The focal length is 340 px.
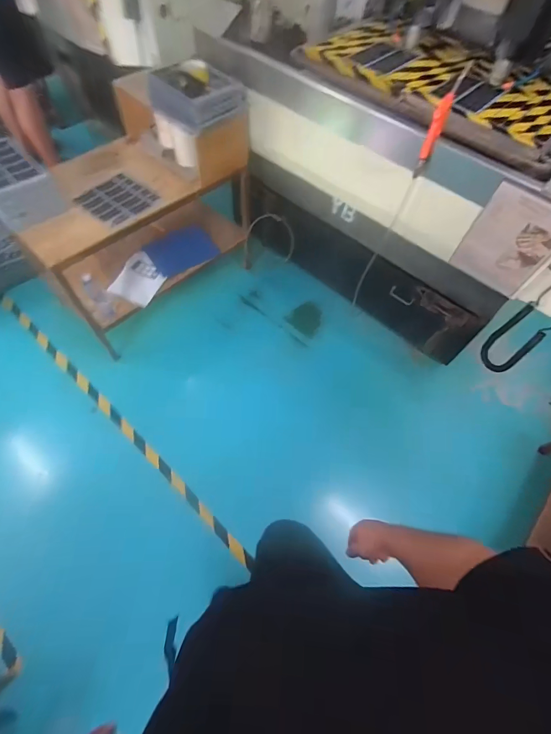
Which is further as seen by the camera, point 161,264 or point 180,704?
point 161,264

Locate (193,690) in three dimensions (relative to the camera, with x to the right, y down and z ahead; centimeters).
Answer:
(-8.3, 32.9, 34.9)

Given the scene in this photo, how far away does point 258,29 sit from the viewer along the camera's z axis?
1.255 meters

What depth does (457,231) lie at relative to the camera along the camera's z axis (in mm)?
1029

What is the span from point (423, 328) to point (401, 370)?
0.991 ft

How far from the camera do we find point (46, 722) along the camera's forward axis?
106.9cm

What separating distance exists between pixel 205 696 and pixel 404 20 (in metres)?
1.985

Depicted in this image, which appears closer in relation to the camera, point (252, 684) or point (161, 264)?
point (252, 684)

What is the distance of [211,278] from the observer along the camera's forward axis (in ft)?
6.005

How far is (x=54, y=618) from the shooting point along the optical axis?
48.29 inches

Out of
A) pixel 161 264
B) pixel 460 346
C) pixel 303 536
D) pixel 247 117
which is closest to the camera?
pixel 303 536

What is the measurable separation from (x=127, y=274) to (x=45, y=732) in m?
1.602

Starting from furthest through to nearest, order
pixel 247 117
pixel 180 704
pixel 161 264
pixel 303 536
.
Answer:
1. pixel 161 264
2. pixel 247 117
3. pixel 303 536
4. pixel 180 704

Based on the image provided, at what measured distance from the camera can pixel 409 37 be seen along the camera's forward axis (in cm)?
130.6

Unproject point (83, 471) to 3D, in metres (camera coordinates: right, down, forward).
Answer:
(-0.802, 0.435, 1.431)

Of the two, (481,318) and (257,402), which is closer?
(481,318)

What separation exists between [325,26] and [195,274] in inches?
50.07

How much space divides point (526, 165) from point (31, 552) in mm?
2180

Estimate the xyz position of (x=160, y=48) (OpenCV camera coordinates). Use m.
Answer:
(-0.567, -1.564, 1.685)

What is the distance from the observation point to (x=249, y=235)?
1718 mm

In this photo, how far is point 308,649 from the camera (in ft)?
1.305

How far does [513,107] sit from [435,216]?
59.8 centimetres

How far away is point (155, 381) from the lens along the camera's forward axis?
187.8 cm
